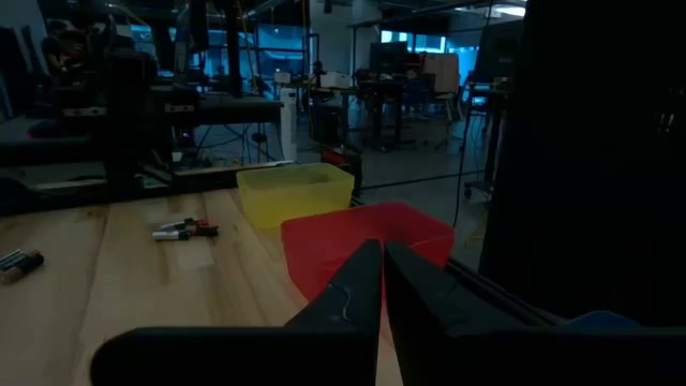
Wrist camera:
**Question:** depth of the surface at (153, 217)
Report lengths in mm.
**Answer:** ~581 millimetres

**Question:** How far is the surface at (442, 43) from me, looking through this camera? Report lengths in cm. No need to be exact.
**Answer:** ~509 centimetres

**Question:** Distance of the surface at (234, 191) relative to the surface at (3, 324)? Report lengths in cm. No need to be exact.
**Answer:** ~42 centimetres

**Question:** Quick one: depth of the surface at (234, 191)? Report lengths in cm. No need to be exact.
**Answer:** ~72 centimetres

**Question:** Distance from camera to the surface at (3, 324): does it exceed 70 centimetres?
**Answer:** No

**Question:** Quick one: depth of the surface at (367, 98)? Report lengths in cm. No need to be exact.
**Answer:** ~463 centimetres

